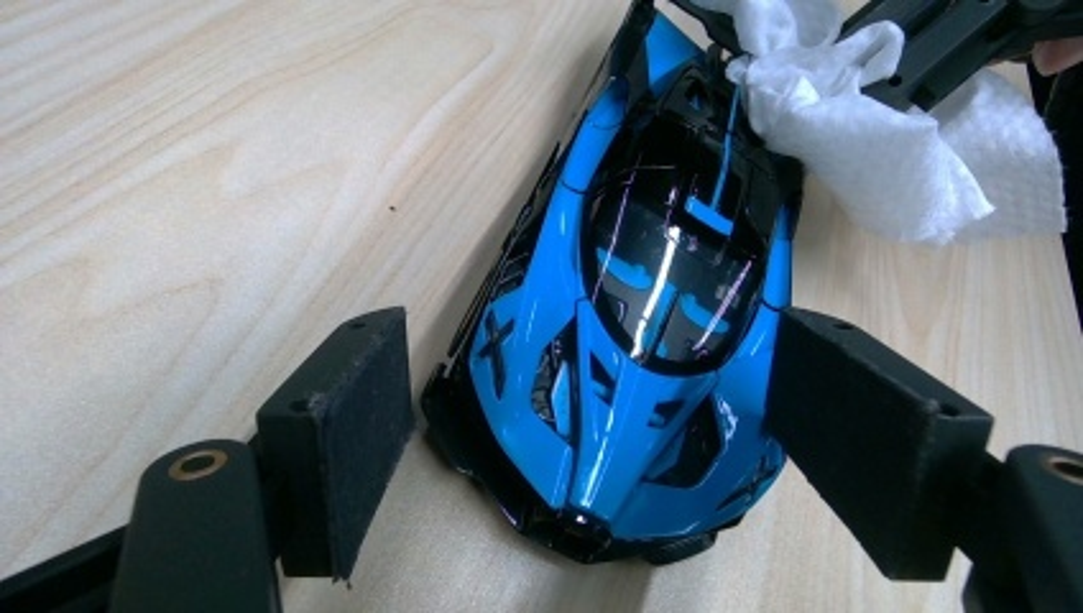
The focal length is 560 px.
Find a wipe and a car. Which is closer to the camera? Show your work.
Wipe: pixel (867, 141), depth ≈ 12.8 cm
Car: pixel (639, 346), depth ≈ 10.6 cm
Depths: 10.6 < 12.8
Closer: car
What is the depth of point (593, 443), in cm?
9.8
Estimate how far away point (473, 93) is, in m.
0.17
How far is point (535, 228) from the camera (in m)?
0.11
